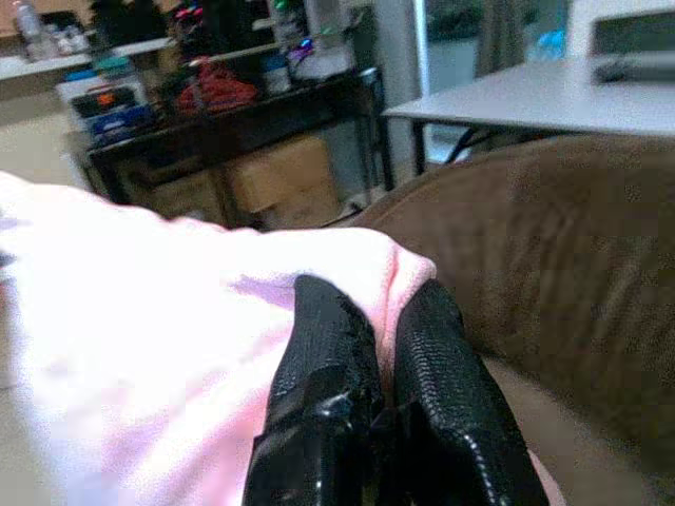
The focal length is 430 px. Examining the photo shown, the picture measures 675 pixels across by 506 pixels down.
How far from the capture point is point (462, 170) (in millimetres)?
744

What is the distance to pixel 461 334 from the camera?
2.80 inches

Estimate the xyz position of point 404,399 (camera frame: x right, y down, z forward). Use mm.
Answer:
(10, 22, 64)

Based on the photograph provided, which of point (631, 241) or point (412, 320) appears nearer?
point (412, 320)

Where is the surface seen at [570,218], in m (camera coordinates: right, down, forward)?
(0.333, -0.044, 0.613)

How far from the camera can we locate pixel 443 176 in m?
0.756

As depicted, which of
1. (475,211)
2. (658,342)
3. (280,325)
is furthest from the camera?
(475,211)

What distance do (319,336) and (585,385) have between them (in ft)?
2.176

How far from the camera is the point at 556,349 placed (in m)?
0.636

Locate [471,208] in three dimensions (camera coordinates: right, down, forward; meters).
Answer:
(0.223, -0.069, 0.714)

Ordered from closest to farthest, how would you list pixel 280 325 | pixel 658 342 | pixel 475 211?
pixel 280 325 < pixel 658 342 < pixel 475 211

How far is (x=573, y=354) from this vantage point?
24.06 inches

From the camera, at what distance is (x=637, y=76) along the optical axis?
0.893 m

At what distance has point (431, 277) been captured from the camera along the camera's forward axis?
0.299 feet

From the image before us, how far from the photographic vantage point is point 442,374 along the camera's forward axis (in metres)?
0.062

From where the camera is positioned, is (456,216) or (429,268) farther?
(456,216)

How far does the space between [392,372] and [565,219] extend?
635mm

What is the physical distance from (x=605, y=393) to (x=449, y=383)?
641 millimetres

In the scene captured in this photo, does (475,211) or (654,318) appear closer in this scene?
(654,318)

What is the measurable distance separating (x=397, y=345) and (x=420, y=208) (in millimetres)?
691

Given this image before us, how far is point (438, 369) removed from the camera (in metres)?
0.063

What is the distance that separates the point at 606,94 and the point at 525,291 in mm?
517
